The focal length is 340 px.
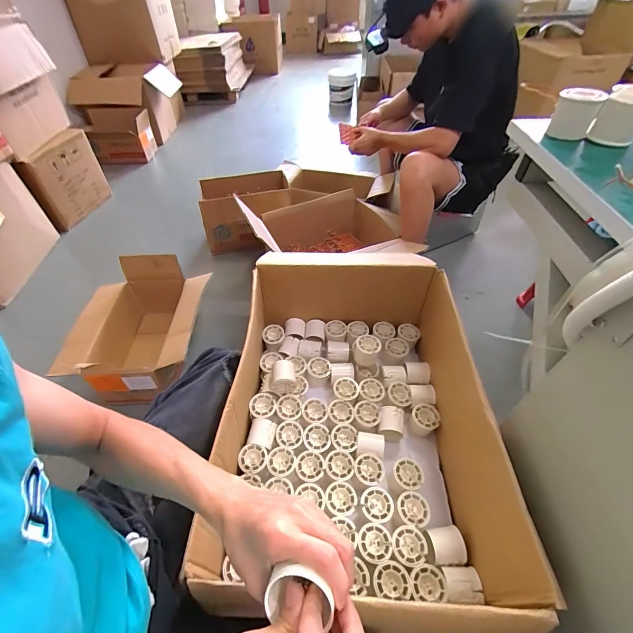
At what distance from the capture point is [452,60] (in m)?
1.232

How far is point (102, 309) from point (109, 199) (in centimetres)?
116.4

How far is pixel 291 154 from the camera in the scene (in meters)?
2.331

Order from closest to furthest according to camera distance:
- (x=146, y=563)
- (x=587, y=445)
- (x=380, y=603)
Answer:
(x=380, y=603)
(x=146, y=563)
(x=587, y=445)

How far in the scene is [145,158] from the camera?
212.3 centimetres

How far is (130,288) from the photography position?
1.155 meters

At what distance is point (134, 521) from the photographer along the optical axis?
0.471 m

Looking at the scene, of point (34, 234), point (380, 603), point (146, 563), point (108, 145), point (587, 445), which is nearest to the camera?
point (380, 603)

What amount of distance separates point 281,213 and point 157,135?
1528 mm

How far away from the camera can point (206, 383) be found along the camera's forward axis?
64.6 cm

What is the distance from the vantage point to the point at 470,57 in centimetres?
123.4

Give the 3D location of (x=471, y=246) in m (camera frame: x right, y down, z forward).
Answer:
(0.688, -0.314, 1.535)

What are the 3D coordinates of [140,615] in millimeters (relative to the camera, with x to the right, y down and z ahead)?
(-204, 345, 382)

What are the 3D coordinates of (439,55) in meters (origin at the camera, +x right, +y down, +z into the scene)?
(0.436, -0.935, 1.213)

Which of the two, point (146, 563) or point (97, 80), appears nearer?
point (146, 563)

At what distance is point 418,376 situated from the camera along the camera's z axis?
2.561ft

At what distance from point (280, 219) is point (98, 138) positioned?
1470 mm

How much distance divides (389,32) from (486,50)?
1.299 ft

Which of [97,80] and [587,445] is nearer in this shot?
[587,445]

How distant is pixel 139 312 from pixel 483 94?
136.3 centimetres

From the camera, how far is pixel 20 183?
140.8 centimetres

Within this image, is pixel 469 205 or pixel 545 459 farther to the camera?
pixel 469 205

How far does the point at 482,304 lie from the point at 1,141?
76.78 inches
